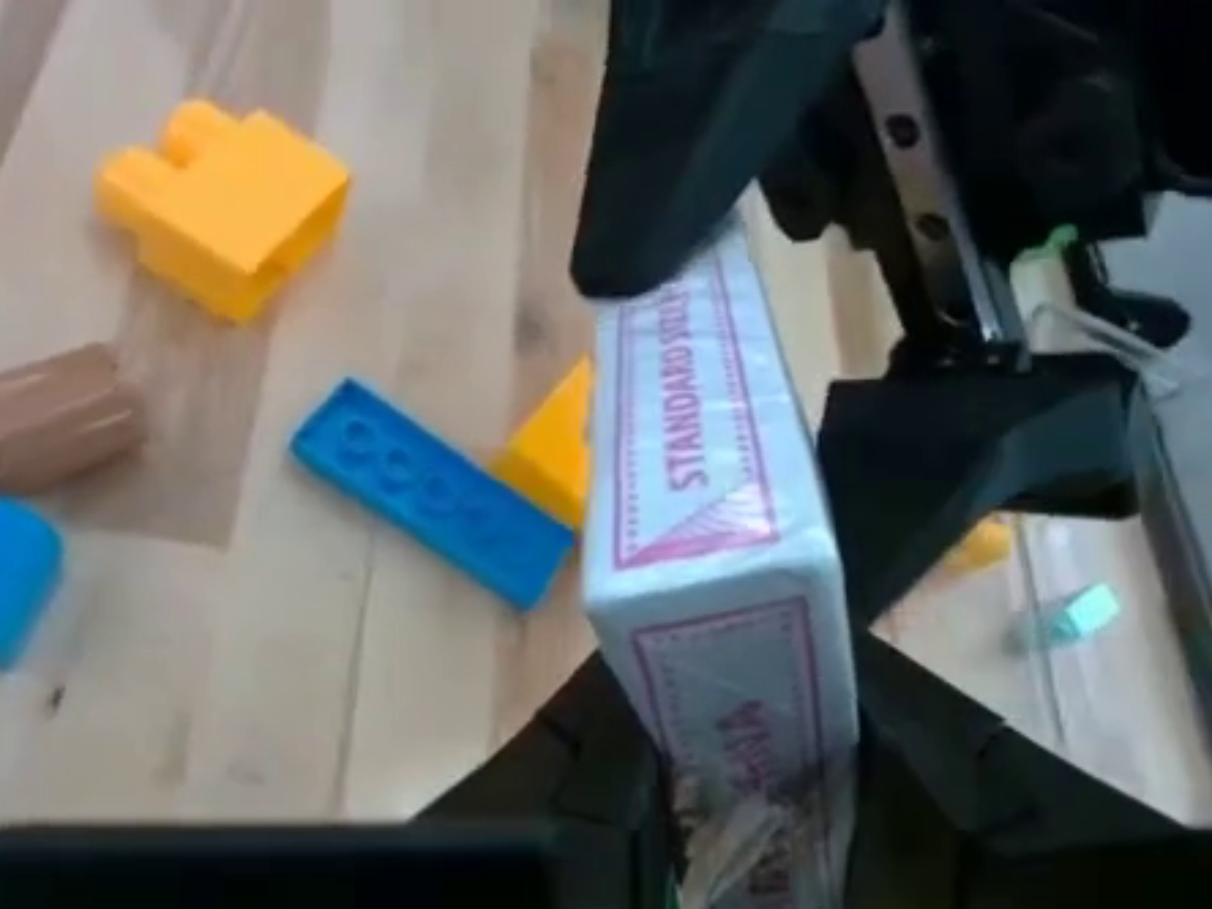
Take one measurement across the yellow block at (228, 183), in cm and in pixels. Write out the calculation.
True size ≈ 7.1 cm
Edges: (156, 276), (279, 119)
Apparent size = √((279 - 156)² + (276 - 119)²) = 199 px
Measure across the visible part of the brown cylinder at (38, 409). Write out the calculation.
True size ≈ 3.3 cm
Edges: (25, 367), (62, 481)
Apparent size = √((62 - 25)² + (481 - 367)²) = 120 px
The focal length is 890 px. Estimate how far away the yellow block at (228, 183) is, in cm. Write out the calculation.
Distance from the camera = focal length × true size / apparent size = 890 × 7.1 / 199 = 31.8 cm
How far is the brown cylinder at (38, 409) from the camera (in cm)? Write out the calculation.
Distance from the camera = focal length × true size / apparent size = 890 × 3.3 / 120 = 24.5 cm
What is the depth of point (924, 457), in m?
0.171
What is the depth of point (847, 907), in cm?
8.6
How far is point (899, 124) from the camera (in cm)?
16.1
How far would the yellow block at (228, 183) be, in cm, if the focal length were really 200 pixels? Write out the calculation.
Distance from the camera = focal length × true size / apparent size = 200 × 7.1 / 199 = 7.1 cm
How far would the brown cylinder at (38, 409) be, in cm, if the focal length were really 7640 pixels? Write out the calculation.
Distance from the camera = focal length × true size / apparent size = 7640 × 3.3 / 120 = 210.1 cm
